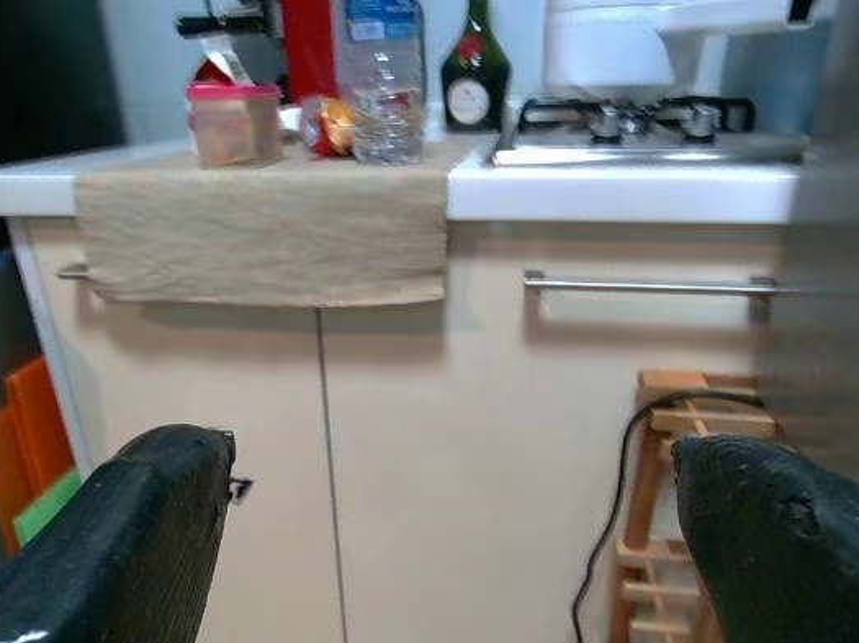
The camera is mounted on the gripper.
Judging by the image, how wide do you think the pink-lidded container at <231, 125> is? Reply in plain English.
Probably around 8 cm.
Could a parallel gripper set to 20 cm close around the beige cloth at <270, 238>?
Yes
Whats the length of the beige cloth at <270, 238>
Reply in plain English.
33 cm end to end.
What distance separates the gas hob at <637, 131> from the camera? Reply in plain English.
59 cm from the camera.
